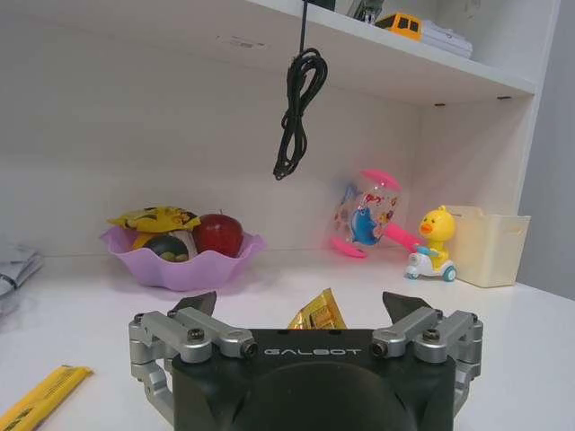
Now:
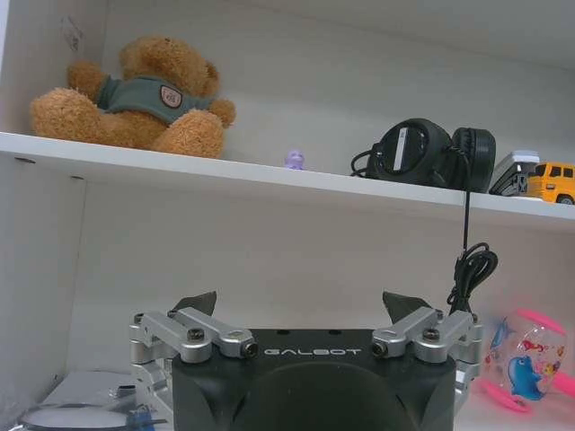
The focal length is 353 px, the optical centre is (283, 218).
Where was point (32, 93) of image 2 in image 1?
out of view
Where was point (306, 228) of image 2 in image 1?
[147, 72]
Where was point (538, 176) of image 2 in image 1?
[388, 27]
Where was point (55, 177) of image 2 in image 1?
out of view
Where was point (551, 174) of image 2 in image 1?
[399, 25]
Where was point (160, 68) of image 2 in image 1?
out of view
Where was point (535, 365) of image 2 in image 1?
[373, 215]
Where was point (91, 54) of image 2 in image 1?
out of view
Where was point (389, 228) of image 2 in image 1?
[244, 81]
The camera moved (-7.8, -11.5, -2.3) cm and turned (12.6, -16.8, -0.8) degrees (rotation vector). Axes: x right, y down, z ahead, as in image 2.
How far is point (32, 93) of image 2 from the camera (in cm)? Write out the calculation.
Same point in image 1: out of view, so can't triangulate
Depth by eye: about 38.7 cm
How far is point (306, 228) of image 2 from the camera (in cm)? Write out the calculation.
Same point in image 1: (147, 72)
Lens distortion: small
Without the rotation = (147, 72) rotated by (-12.6, 16.8, 0.8) degrees = (263, 162)
Shift in y = 162 - 228 = -66 px
Pixels from centre = 162 - 218 = -56 px
Depth = (focal length * move down - pixels from centre * move ahead) / shift = (353 * (-11.5) - (-56) * (-2.3)) / (-66) = (-4059.5 - 128.8) / (-66) = -4188.3 / (-66) = 63.5 cm
